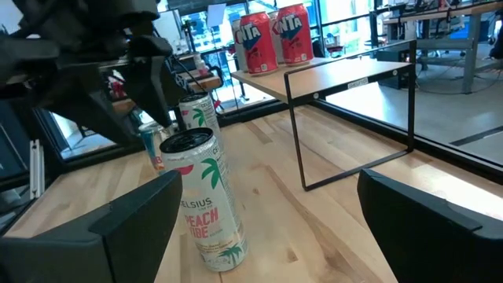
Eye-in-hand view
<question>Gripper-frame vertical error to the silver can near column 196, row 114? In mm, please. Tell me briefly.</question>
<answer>Move the gripper 55 millimetres down.</answer>
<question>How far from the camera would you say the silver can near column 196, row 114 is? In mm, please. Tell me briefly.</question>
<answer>Estimated at 430 millimetres.</answer>
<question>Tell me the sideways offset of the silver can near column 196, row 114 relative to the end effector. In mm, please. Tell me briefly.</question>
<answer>Approximately 99 millimetres left.</answer>
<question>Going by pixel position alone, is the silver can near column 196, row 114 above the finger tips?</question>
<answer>Yes.</answer>
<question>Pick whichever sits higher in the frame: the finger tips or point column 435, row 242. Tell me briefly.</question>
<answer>The finger tips are higher in the frame.</answer>
